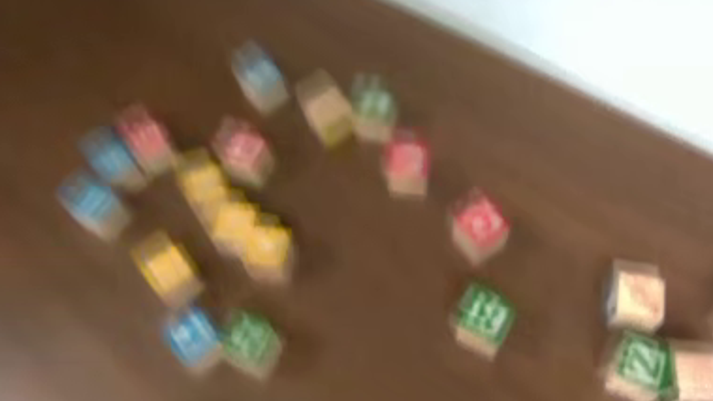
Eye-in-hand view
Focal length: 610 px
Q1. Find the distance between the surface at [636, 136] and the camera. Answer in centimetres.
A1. About 53.2 cm.

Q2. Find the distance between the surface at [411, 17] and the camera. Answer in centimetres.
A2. About 63.2 cm.

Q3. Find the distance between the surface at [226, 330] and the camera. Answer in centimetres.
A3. About 46.6 cm.

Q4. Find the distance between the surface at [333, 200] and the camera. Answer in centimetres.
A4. About 52.2 cm.

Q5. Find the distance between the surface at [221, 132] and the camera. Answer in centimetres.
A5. About 57.2 cm.

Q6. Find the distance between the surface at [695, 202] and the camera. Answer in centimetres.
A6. About 49.3 cm.

